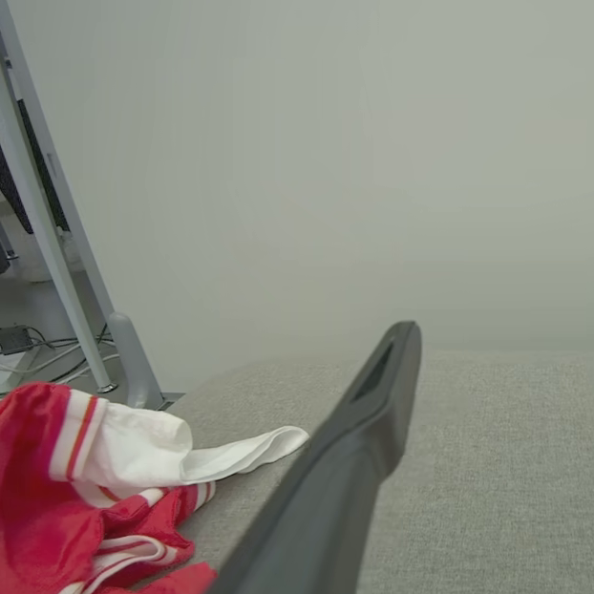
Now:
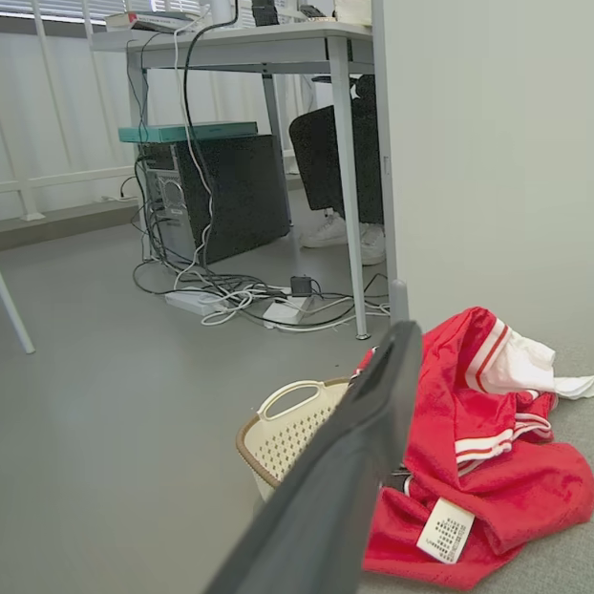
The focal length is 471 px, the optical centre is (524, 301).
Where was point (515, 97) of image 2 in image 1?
[202, 58]
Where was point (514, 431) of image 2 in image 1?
[87, 581]
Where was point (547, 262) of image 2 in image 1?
[300, 259]
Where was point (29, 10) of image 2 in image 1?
out of view
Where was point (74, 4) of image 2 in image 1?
out of view
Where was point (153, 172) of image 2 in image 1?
out of view
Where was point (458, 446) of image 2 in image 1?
out of view
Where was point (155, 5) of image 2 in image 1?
out of view
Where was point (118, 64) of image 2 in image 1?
out of view
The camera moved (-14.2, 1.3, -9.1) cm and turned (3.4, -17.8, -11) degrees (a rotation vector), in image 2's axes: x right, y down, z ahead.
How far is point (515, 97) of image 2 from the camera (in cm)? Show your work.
In image 1: (202, 58)
Lens distortion: too large to triangulate
Depth ≈ 82.1 cm
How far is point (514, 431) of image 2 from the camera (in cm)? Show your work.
In image 1: (87, 581)
Lens distortion: too large to triangulate
Depth ≈ 33.9 cm
